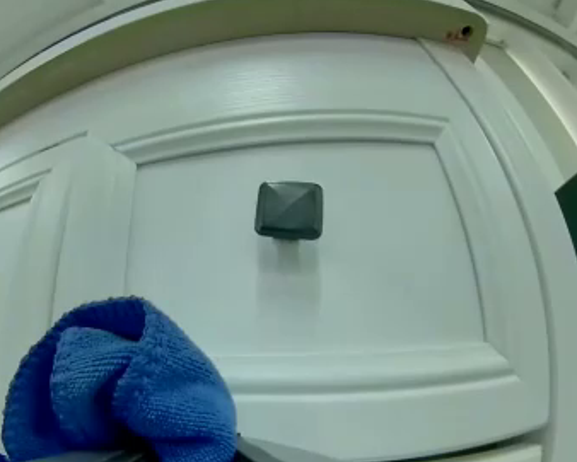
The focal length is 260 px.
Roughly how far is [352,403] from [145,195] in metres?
0.161

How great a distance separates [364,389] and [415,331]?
0.039 metres

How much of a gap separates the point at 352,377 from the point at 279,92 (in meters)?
0.183

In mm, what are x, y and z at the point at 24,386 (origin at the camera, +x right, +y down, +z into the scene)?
(-97, 54, 50)

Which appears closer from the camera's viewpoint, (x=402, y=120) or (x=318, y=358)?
(x=318, y=358)

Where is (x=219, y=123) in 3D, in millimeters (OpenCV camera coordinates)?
(-41, -73, 170)

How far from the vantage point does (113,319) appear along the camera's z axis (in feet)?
0.222

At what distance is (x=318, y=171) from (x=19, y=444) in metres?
0.201

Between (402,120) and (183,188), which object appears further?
(402,120)

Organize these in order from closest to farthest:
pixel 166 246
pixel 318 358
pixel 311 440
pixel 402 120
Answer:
pixel 311 440 → pixel 318 358 → pixel 166 246 → pixel 402 120

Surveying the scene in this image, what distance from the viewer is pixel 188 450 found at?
56 mm

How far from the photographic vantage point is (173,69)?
212 mm

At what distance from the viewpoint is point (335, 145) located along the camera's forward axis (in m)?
0.172

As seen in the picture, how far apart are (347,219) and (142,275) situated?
4.56 inches

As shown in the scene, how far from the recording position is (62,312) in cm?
10.3

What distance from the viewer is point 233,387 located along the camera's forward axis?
9.8 centimetres

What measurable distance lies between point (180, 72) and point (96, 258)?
178 mm

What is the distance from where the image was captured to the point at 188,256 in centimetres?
13.1

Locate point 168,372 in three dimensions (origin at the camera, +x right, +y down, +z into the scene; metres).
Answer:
(-0.033, 0.041, 0.061)

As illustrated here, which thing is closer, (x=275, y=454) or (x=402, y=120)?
(x=275, y=454)

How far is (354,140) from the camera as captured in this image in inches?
6.87

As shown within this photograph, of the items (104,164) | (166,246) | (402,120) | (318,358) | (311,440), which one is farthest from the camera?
(402,120)

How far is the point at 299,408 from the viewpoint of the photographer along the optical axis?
97mm
